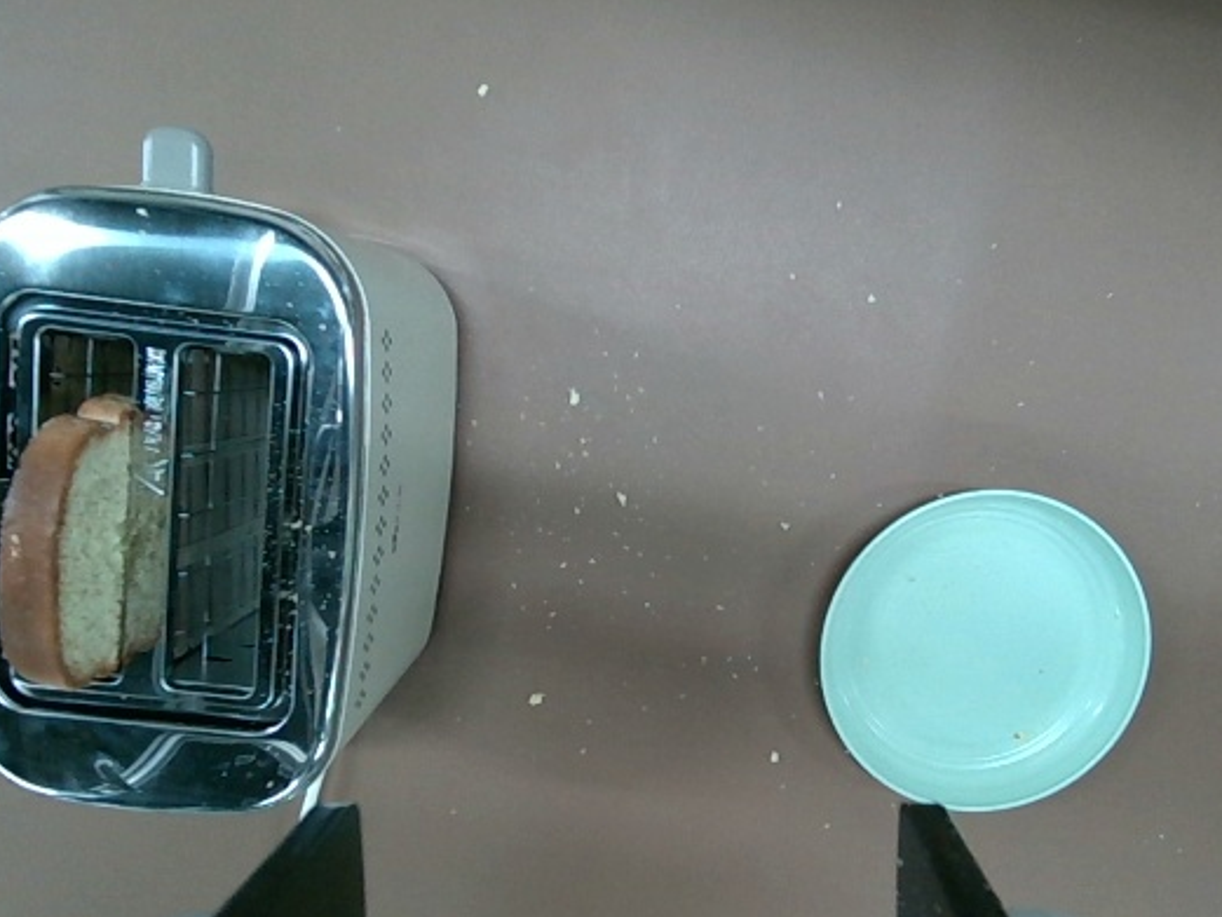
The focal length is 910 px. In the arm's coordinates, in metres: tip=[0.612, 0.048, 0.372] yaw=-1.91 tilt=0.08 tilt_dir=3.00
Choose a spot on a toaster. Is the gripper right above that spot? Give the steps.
Toaster: at (284, 352)
Spot straight below the gripper: (663, 478)
Gap right in the picture ≈ -0.139 m
Gap up in the picture ≈ 0.081 m
Picture right, in the arm's axes = (cos(yaw), sin(yaw)) = (cos(-1.91), sin(-1.91)) = (-0.333, -0.943)
Picture up, in the arm's axes = (-sin(yaw), cos(yaw)) = (0.943, -0.333)
Move = gap right × picture right + gap up × picture up = -0.139 × (-0.333, -0.943) + 0.081 × (0.943, -0.333) = (0.123, 0.104) m
Goal = tip + move = (0.612, 0.048) + (0.123, 0.104) = (0.735, 0.152) m
Length of the move = √(0.123² + 0.104²) = 0.161 m
Lined up (within 0.02 m)? 0.161 ≥ 0.02, so no
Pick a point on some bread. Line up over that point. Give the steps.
Bread: at (80, 585)
Spot straight below the gripper: (663, 478)
Gap right in the picture ≈ -0.202 m
Gap up in the picture ≈ 0.003 m
Picture right, in the arm's axes = (cos(yaw), sin(yaw)) = (cos(-1.91), sin(-1.91)) = (-0.333, -0.943)
Picture up, in the arm's axes = (-sin(yaw), cos(yaw)) = (0.943, -0.333)
Move = gap right × picture right + gap up × picture up = -0.202 × (-0.333, -0.943) + 0.003 × (0.943, -0.333) = (0.070, 0.189) m
Goal = tip + move = (0.612, 0.048) + (0.070, 0.189) = (0.682, 0.237) m
Length of the move = √(0.070² + 0.189²) = 0.202 m
Lined up already (within 0.02 m)? 0.202 ≥ 0.02, so no
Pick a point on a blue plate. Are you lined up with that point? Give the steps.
Blue plate: at (988, 627)
Spot straight below the gripper: (663, 478)
Gap right in the picture ≈ 0.196 m
Gap up in the picture ≈ -0.094 m
Picture right, in the arm's axes = (cos(yaw), sin(yaw)) = (cos(-1.91), sin(-1.91)) = (-0.333, -0.943)
Picture up, in the arm's axes = (-sin(yaw), cos(yaw)) = (0.943, -0.333)
Move = gap right × picture right + gap up × picture up = 0.196 × (-0.333, -0.943) + (-0.094) × (0.943, -0.333) = (-0.154, -0.154) m
Goal = tip + move = (0.612, 0.048) + (-0.154, -0.154) = (0.458, -0.106) m
Length of the move = √((-0.154)² + (-0.154)²) = 0.218 m
Lined up (within 0.02 m)? 0.218 ≥ 0.02, so no
